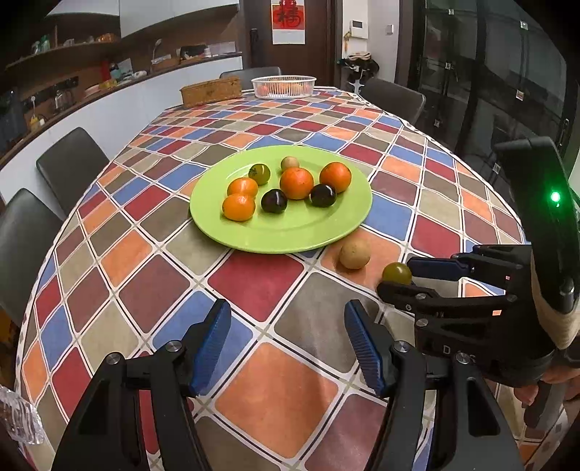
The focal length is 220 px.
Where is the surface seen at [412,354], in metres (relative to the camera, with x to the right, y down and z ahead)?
(0.047, 0.041, 0.067)

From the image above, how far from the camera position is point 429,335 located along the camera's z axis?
0.284 feet

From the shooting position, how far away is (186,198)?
0.918 feet

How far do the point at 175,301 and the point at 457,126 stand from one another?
5.757 feet

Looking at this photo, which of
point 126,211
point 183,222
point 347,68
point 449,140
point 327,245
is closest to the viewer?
point 327,245

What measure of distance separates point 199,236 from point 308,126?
0.38 metres

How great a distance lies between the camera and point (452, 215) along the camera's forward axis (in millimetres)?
252

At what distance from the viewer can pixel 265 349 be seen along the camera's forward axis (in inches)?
6.02

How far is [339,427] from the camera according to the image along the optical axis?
0.364ft

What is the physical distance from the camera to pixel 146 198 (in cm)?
29.1

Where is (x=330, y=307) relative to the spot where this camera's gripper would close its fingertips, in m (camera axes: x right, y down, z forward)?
(0.035, 0.015, 0.044)

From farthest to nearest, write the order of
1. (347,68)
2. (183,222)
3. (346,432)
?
(347,68) > (183,222) > (346,432)

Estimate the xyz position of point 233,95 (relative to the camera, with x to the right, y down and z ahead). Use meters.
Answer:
(-0.221, -0.619, 0.741)

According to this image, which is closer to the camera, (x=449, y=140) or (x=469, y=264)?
(x=469, y=264)

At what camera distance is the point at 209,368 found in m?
0.08

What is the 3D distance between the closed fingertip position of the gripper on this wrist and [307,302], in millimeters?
52

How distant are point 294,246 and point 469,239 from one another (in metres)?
0.23

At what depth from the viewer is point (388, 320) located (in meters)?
0.16

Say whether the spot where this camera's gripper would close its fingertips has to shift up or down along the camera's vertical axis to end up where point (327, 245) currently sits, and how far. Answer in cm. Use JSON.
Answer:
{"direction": "up", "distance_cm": 3.6}

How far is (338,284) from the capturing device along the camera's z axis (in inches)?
7.43

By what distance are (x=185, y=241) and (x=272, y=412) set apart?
7.49 inches

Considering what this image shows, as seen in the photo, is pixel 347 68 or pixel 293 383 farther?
pixel 347 68

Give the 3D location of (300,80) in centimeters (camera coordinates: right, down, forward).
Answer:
(4.4, -58.2, 62.7)

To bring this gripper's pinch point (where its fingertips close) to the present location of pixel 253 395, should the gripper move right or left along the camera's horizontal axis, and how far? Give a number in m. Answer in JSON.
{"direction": "left", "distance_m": 0.023}

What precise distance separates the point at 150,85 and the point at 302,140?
1.82 m

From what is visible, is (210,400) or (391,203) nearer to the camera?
(210,400)

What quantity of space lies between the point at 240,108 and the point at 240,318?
68.3 centimetres
